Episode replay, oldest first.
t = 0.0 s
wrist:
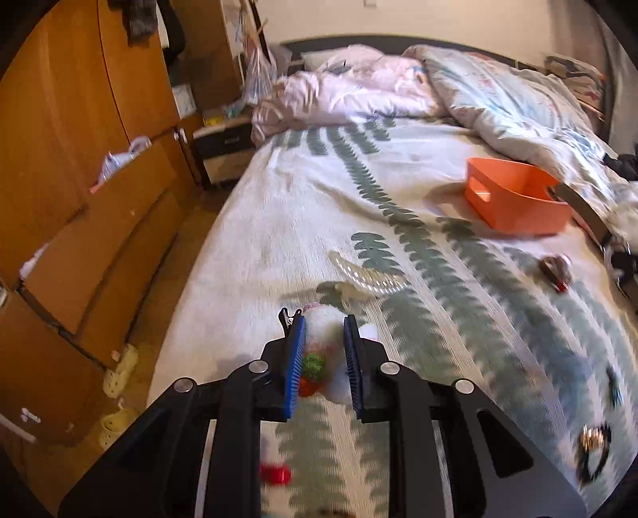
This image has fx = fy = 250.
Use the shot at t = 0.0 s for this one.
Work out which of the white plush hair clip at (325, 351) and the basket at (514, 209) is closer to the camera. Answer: Going with the white plush hair clip.
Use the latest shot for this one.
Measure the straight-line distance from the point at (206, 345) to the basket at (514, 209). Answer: 40.3 centimetres or so.
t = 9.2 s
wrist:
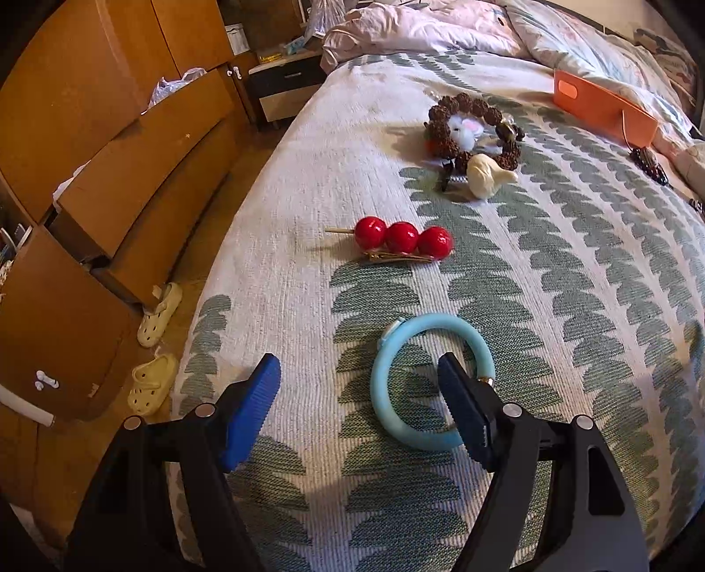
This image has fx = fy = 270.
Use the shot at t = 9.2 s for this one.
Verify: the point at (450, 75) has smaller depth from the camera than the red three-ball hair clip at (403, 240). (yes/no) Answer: no
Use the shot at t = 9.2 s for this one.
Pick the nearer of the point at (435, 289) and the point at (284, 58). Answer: The point at (435, 289) is nearer the lens.
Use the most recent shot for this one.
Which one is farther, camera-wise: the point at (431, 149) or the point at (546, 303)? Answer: That's the point at (431, 149).
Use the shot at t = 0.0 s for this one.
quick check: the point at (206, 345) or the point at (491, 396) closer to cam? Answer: That would be the point at (491, 396).
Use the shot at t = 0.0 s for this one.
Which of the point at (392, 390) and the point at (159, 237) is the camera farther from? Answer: The point at (159, 237) lies farther out.
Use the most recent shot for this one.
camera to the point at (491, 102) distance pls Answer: 29.2 centimetres or so.
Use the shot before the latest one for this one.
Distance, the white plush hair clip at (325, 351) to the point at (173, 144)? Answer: 150.3 centimetres or so.
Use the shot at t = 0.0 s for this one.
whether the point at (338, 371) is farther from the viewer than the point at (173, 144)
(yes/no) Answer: no
